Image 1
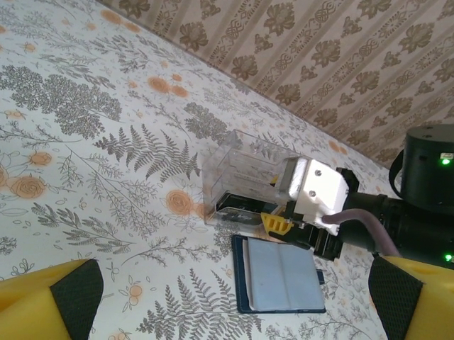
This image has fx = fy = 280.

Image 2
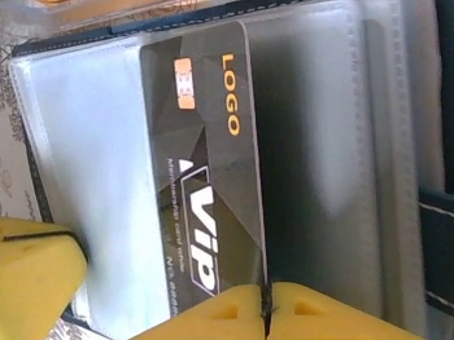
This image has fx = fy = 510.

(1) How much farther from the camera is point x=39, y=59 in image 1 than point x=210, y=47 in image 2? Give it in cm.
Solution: 29.3 centimetres
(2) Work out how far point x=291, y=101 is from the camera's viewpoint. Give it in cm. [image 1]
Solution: approximately 75.3 centimetres
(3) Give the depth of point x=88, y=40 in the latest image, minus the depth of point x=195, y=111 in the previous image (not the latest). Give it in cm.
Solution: -36.5 centimetres
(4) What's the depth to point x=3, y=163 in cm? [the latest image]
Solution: approximately 22.0 centimetres
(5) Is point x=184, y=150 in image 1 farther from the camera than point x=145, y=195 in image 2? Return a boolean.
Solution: true
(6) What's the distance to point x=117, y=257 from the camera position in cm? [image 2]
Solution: approximately 16.2 centimetres
